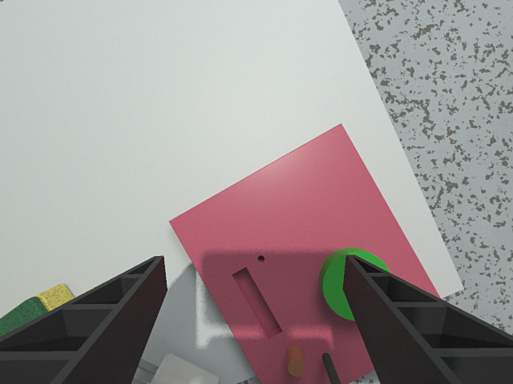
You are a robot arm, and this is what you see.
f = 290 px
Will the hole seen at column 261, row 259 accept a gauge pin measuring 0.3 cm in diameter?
yes
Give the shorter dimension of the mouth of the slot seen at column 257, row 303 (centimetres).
1.0 cm
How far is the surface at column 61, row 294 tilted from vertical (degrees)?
0 deg
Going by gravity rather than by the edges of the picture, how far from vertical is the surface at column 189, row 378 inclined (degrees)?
0 deg
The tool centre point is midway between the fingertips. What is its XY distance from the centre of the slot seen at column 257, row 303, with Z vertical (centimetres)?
3.5 cm
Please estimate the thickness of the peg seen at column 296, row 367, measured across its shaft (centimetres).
1.0 cm
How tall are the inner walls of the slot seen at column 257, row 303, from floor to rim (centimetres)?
0.7 cm
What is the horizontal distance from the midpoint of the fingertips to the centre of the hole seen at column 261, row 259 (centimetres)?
0.8 cm
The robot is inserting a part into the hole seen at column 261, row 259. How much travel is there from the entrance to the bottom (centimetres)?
0.6 cm
